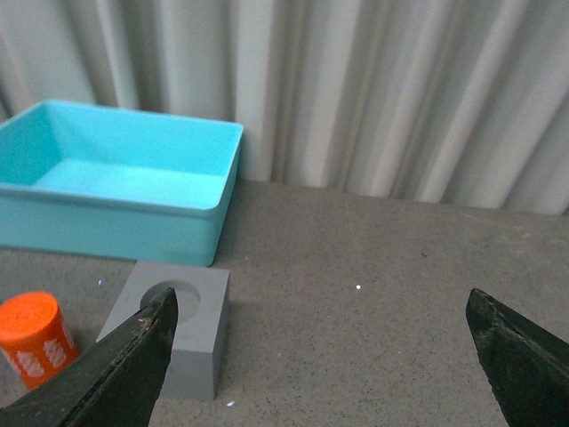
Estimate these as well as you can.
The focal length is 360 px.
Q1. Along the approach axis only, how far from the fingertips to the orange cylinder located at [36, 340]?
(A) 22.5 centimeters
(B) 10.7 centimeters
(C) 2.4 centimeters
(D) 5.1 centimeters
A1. B

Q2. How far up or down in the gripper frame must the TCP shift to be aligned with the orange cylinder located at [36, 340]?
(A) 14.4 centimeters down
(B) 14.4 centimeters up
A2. A

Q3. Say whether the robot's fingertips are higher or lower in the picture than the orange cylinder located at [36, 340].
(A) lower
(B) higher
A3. B

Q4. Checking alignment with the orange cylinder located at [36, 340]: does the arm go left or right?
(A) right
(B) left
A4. B

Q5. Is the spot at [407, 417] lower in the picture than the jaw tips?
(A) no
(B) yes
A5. B

